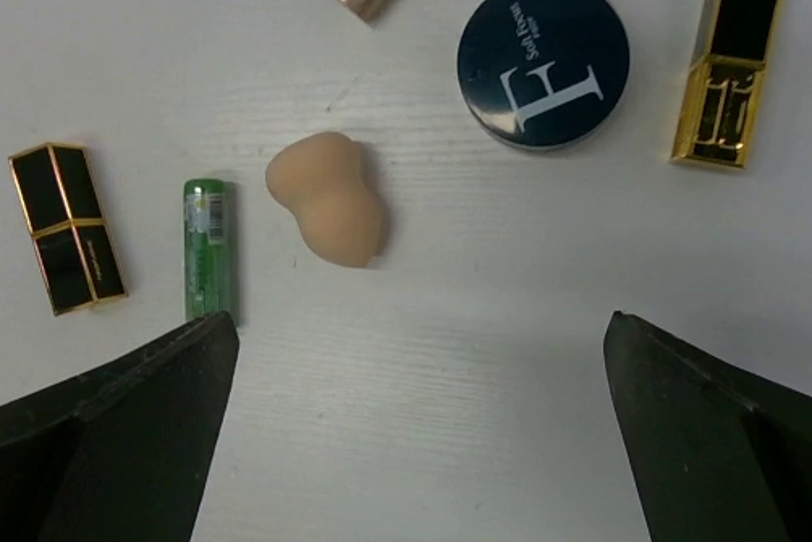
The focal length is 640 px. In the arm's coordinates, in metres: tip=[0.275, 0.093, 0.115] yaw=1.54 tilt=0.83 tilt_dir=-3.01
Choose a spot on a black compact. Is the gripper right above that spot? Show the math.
Black compact: at (542, 49)
Spot straight below the gripper: (471, 275)
Offset right in the picture ≈ 0.029 m
Offset up in the picture ≈ 0.086 m
Picture right, in the arm's axes = (cos(yaw), sin(yaw)) = (cos(1.54), sin(1.54)) = (0.031, 1.000)
Picture up, in the arm's axes = (-sin(yaw), cos(yaw)) = (-1.000, 0.031)
Move = offset right × picture right + offset up × picture up = 0.029 × (0.031, 1.000) + 0.086 × (-1.000, 0.031) = (-0.085, 0.032) m
Target = tip + move = (0.275, 0.093) + (-0.085, 0.032) = (0.190, 0.125) m
Length of the move = √((-0.085)² + 0.032²) = 0.091 m
Lined up (within 0.02 m)? 0.091 ≥ 0.02, so no
